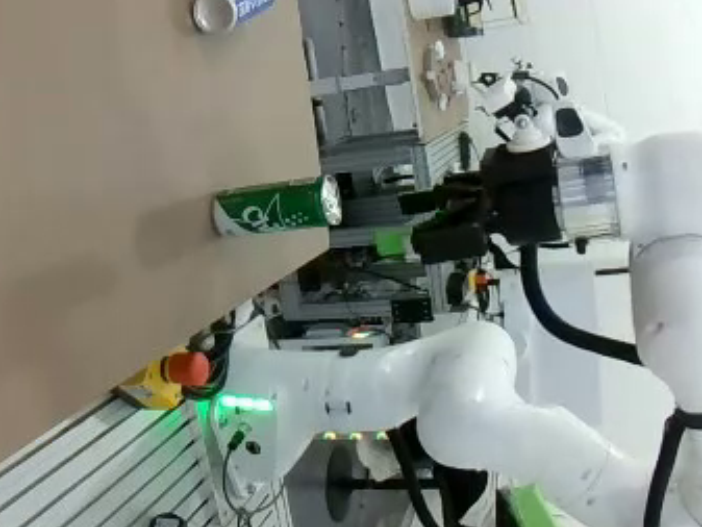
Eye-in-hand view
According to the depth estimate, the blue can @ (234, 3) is 75.5cm from the camera.
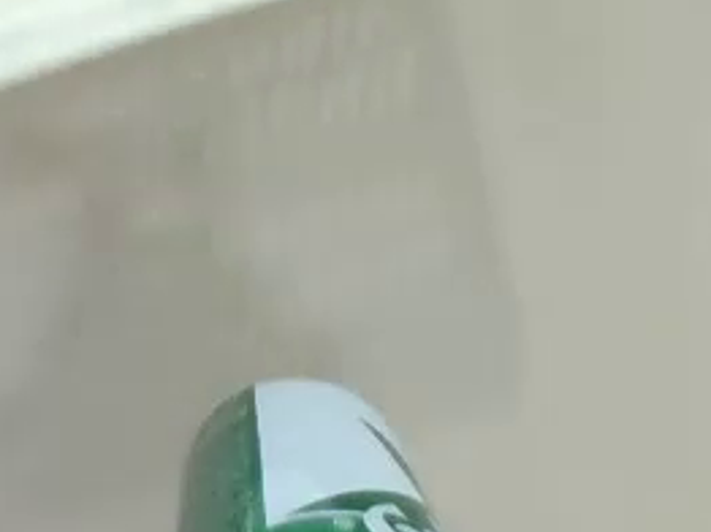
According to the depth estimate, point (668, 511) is 46.5cm from the camera.
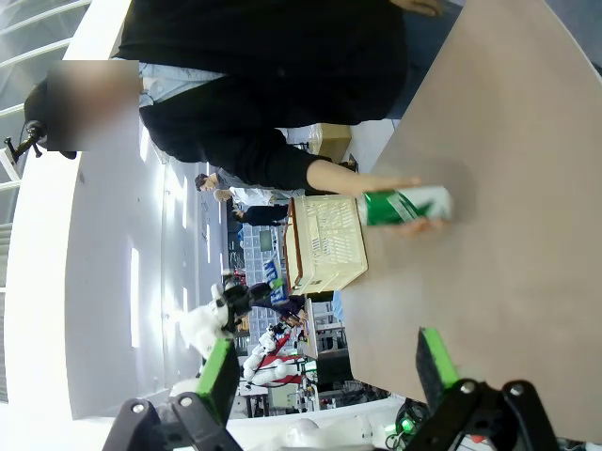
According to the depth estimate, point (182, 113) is 65.4cm from the camera.
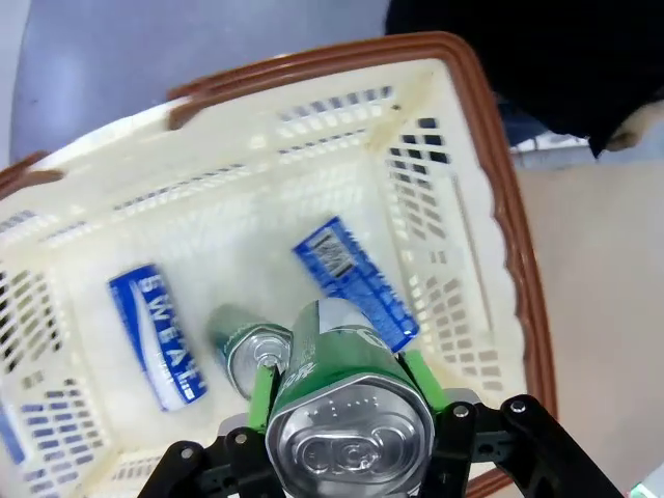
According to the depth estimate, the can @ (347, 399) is 9.9cm from the camera.
